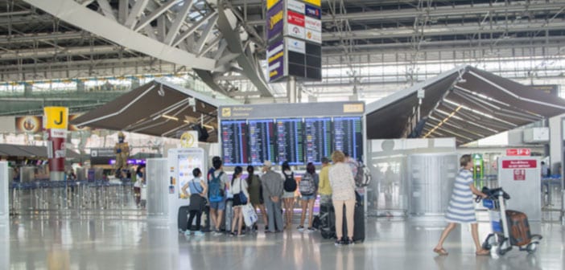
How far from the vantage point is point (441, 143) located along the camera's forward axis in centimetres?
1345

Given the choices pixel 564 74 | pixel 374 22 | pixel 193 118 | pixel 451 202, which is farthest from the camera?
pixel 564 74

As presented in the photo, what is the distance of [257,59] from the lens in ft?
115

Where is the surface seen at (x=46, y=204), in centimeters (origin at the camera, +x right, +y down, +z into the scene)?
(-839, 247, 2012)

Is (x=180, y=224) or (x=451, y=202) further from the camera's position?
(x=180, y=224)

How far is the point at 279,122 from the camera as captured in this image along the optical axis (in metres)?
13.2

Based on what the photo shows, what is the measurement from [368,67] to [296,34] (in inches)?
1087

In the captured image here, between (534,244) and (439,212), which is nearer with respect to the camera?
(534,244)

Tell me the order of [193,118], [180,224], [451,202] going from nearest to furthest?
1. [451,202]
2. [180,224]
3. [193,118]

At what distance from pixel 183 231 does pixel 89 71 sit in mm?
33113

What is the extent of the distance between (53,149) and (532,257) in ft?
84.2

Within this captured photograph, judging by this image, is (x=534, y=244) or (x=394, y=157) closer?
(x=534, y=244)

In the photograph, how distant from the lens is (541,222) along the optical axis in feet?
36.7

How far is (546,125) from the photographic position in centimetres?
3584

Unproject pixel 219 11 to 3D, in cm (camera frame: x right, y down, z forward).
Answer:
(-267, -522, 2394)

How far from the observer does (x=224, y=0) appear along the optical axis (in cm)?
2394

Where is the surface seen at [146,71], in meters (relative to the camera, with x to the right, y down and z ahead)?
(-10.86, -5.06, 45.38)

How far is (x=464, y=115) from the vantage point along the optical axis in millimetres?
22688

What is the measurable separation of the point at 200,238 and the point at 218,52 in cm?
2099

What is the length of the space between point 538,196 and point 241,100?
30.1 m

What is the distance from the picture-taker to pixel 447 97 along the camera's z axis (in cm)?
1761

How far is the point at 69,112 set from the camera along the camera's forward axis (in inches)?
1778

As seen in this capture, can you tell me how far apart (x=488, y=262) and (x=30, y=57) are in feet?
120
